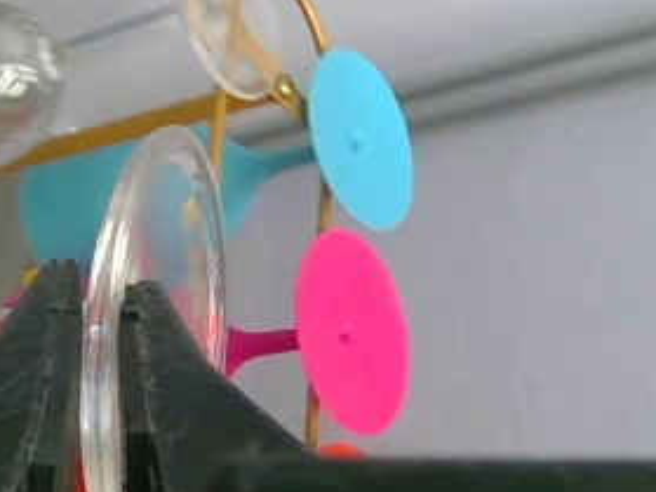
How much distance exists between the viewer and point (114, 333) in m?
0.11

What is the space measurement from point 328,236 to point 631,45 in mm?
318

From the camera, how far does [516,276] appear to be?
63.2cm

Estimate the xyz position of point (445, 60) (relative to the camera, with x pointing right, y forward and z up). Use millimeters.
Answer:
(72, 673, 120)

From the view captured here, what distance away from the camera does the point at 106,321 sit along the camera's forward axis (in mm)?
115

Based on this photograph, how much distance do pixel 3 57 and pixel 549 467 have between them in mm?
360

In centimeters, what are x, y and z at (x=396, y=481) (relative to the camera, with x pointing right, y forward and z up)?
(0.2, 3.6, -0.8)

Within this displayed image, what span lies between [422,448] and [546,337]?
94 mm

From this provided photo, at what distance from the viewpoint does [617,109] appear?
64.4cm

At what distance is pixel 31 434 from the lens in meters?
0.08

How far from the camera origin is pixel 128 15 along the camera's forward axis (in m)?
0.63

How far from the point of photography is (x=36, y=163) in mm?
442

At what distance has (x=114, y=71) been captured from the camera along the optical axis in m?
0.69

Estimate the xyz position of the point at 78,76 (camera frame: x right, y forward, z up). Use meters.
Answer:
(-0.175, 0.692, 0.119)

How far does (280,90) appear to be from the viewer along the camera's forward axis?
1.247ft
